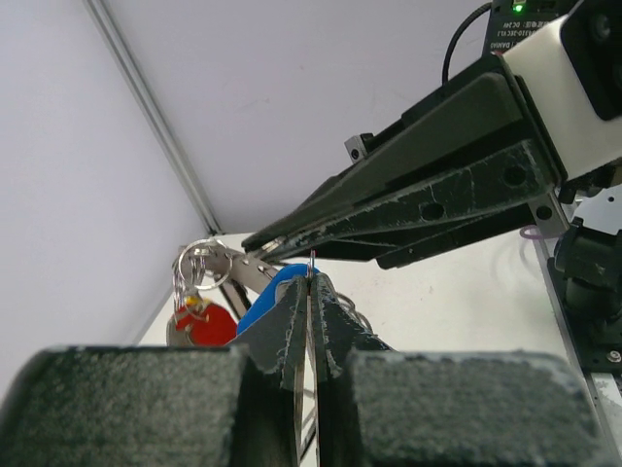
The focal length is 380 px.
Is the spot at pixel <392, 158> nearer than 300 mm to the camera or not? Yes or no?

Yes.

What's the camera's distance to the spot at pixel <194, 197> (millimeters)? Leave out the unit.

947

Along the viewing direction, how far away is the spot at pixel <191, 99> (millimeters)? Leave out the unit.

794

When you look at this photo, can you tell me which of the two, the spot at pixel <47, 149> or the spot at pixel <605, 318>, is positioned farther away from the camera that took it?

spot at pixel <47, 149>

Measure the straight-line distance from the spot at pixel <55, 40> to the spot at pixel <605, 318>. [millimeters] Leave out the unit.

937

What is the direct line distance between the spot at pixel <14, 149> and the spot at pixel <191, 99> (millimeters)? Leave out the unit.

339

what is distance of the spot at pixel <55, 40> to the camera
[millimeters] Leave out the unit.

638

